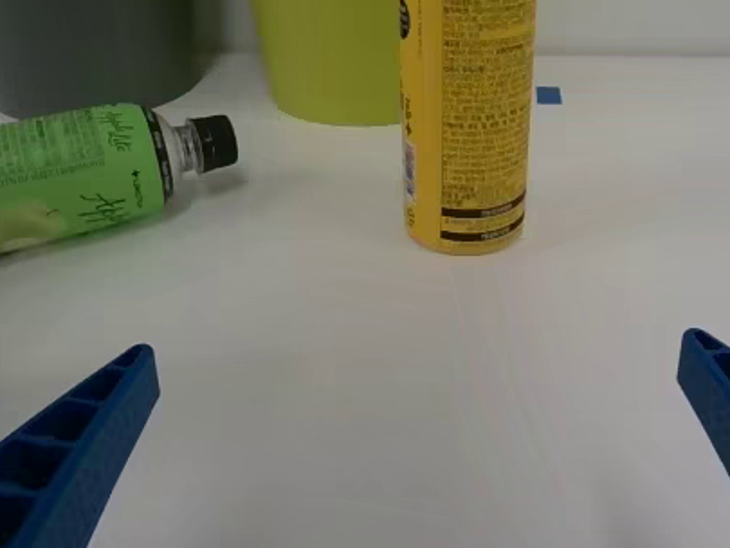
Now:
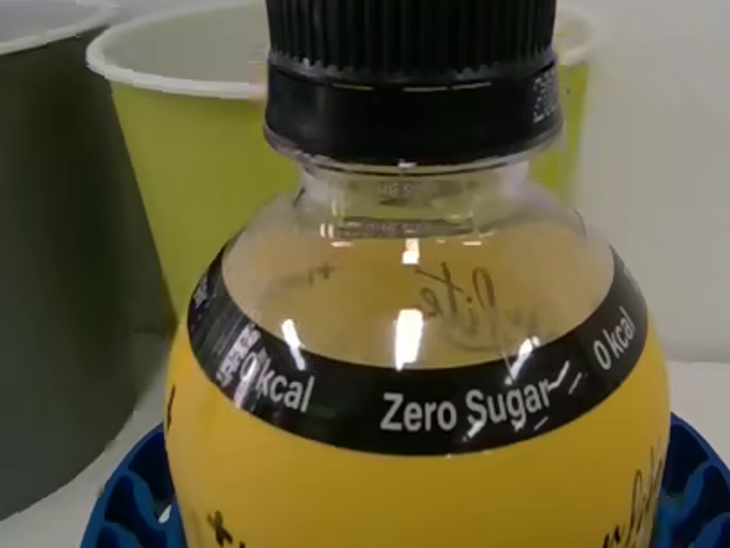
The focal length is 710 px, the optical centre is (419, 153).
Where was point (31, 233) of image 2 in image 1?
out of view
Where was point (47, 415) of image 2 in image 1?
[160, 49]
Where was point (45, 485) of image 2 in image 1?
[159, 100]
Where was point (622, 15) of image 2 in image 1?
out of view
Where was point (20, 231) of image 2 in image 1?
out of view
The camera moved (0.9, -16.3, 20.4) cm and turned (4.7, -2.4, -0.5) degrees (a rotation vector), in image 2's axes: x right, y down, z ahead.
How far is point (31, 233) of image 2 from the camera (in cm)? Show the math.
Match in image 1: out of view, so can't triangulate
Depth ≈ 30.9 cm
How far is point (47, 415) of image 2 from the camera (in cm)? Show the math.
Match in image 1: (160, 49)
Lens distortion: small
With the camera's turn undone = (160, 49) rotated by (-4.7, 2.4, 0.5) degrees = (196, 107)
Disparity in y = 107 − 415 = -308 px
Pixels from centre = 107 − 153 = -46 px
Depth = (focal length × move down − pixels from centre × move ahead) / disparity = (710 × (-16.3) − (-46) × 20.4) / (-308) = (-11573 − (-938.4)) / (-308) = -10634.6 / (-308) = 34.5 cm
